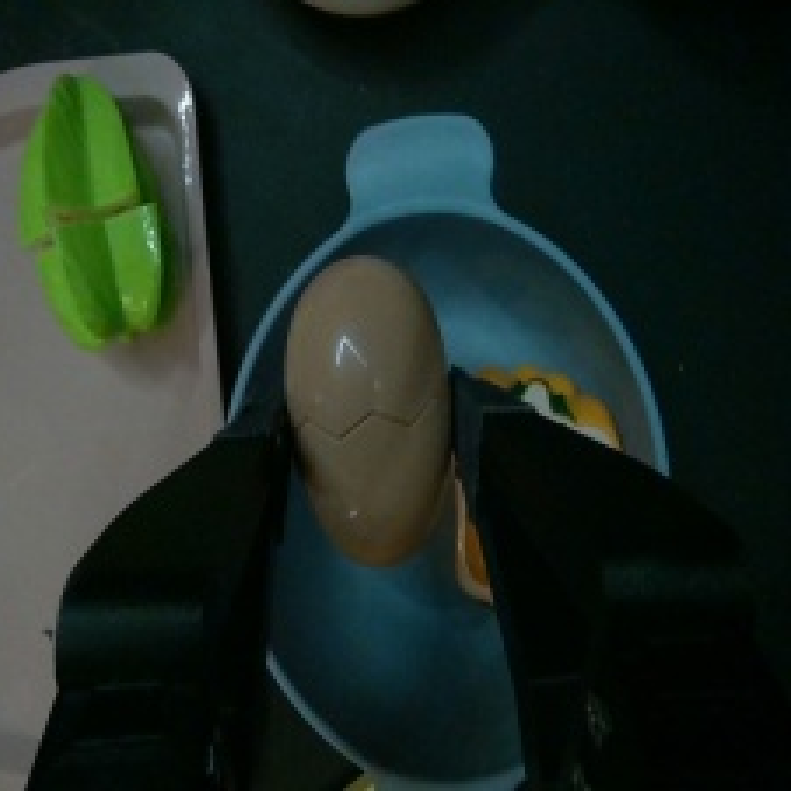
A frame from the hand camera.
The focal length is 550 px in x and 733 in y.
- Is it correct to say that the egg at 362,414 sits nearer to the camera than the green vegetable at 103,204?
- yes
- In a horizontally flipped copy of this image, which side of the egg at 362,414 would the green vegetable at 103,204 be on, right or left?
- right
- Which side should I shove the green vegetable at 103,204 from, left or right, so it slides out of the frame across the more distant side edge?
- left
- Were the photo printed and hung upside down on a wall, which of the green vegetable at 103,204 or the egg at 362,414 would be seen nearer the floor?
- the green vegetable
